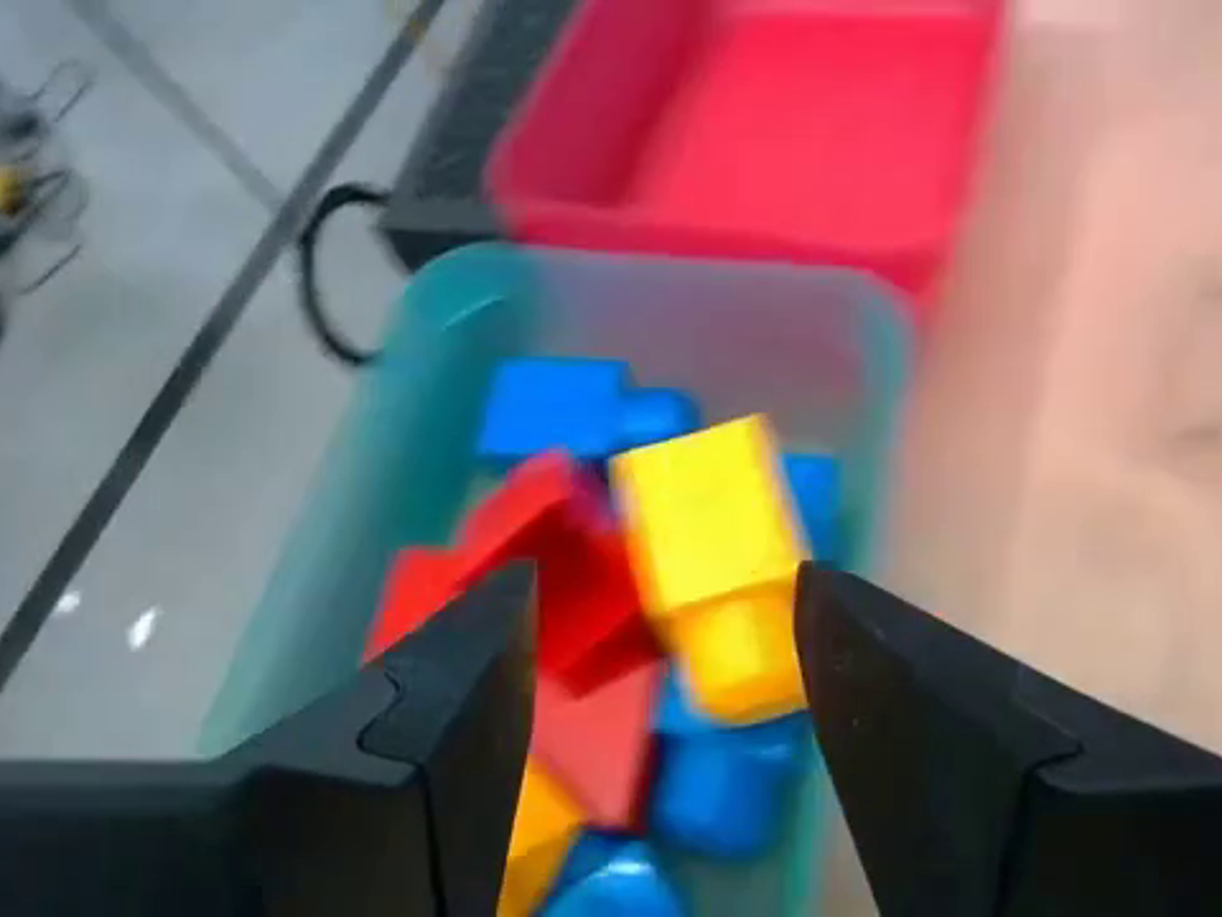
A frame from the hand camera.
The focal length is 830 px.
the small yellow block @ x=716, y=533 grip opening: 34 millimeters.
the small yellow block @ x=716, y=533 actual length: 58 millimeters.
distance from the small blue block @ x=556, y=393 to the teal bin @ x=777, y=340: 61 millimeters.
depth of the small yellow block @ x=716, y=533: 164 millimeters.
